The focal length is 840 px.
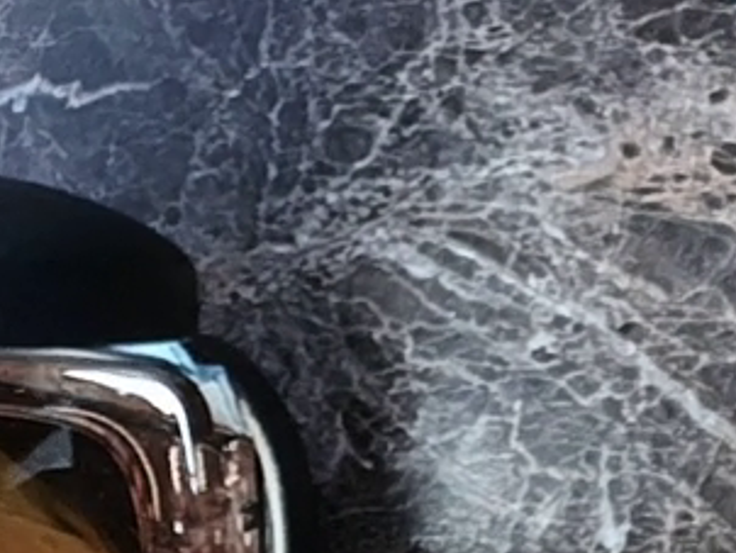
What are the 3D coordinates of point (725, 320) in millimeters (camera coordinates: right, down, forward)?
(41, 5, 90)

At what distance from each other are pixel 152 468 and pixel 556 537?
51 millimetres

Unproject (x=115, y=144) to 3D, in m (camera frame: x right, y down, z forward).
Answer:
(-0.043, -0.023, 0.139)

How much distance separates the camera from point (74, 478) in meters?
0.10

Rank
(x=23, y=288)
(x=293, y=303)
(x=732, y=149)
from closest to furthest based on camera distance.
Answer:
1. (x=23, y=288)
2. (x=732, y=149)
3. (x=293, y=303)

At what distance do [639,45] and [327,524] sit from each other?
7.5cm

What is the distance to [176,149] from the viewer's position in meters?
0.13

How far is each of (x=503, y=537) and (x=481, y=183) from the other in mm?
44

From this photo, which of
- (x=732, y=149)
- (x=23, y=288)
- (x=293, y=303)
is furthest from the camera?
(x=293, y=303)

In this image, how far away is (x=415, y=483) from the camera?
10.7 cm

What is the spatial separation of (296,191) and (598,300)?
4.6 centimetres

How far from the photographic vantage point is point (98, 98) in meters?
0.14

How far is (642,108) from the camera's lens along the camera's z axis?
0.315ft

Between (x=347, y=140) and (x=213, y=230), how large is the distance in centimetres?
2.6

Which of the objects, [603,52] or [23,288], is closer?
[23,288]

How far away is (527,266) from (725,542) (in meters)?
0.04

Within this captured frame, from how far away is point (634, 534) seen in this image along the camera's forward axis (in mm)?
92

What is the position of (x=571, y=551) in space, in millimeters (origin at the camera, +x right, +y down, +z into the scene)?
(25, 33, 96)

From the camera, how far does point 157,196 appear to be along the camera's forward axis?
13.3 centimetres

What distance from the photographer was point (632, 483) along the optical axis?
0.306 ft

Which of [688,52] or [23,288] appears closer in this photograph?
[23,288]

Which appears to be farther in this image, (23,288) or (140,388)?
(140,388)

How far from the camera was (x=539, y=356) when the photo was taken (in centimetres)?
10.0
